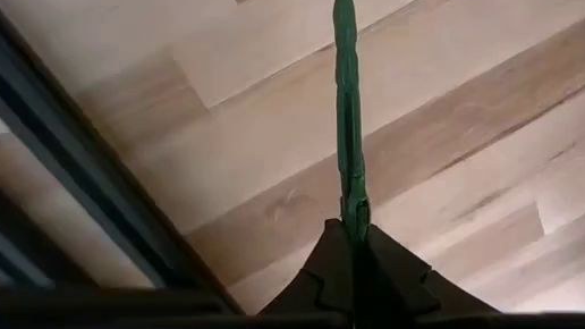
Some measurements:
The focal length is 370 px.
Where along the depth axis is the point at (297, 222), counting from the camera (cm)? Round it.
22
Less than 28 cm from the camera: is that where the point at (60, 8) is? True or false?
true
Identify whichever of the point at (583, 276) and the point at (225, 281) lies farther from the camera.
point at (583, 276)
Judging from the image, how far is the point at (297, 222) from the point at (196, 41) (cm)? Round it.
11
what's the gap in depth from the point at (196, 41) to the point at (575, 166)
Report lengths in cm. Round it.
5
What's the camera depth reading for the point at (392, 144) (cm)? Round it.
21
